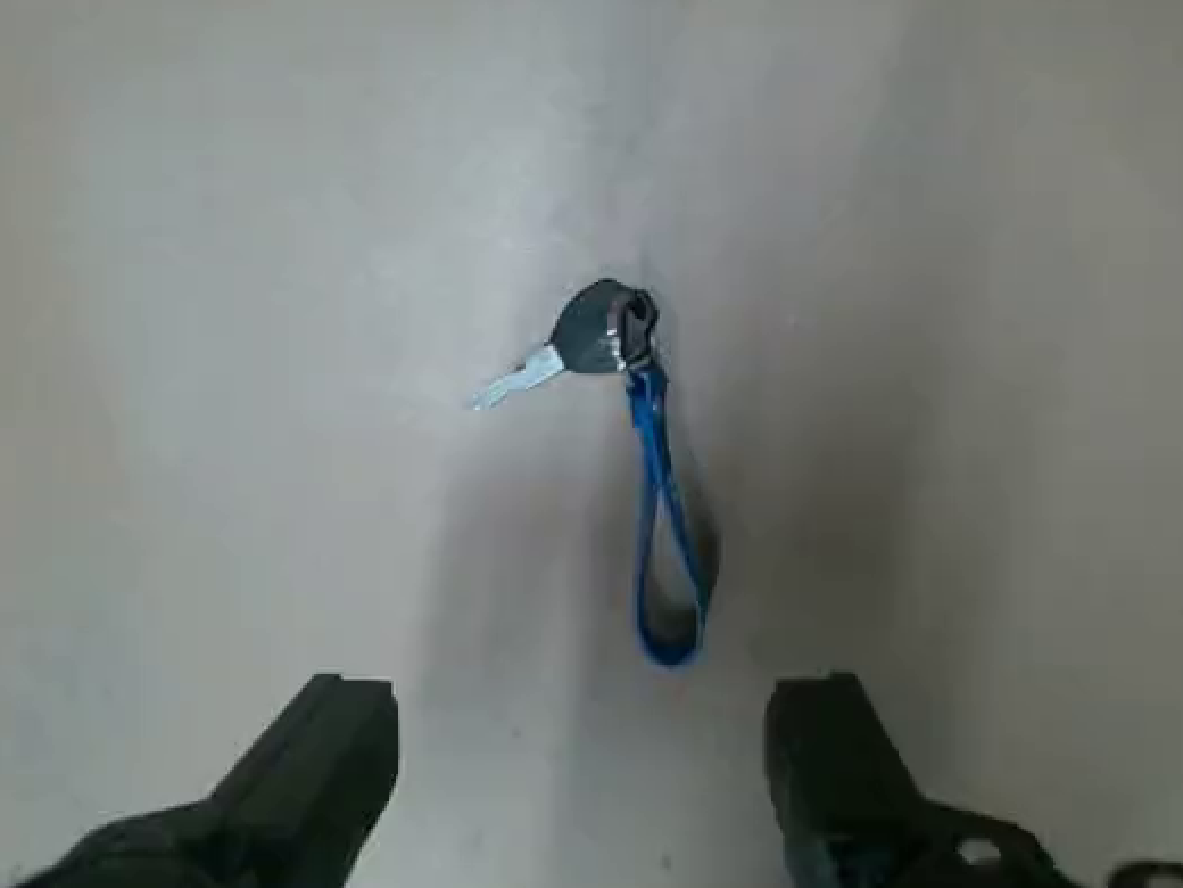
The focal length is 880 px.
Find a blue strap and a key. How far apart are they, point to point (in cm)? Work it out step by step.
Blue strap: pixel (672, 627), depth ≈ 29.7 cm
Key: pixel (601, 329), depth ≈ 27.3 cm
Offset across the image ≈ 10.1 cm
Depth offset = 29.7 - 27.3 = 2.4 cm
Straight-line distance = √(offset across the image² + depth offset²) = √(10.1² + 2.4²) = 10.4 cm
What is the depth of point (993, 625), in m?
0.299
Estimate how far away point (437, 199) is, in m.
0.280
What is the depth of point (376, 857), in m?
0.307
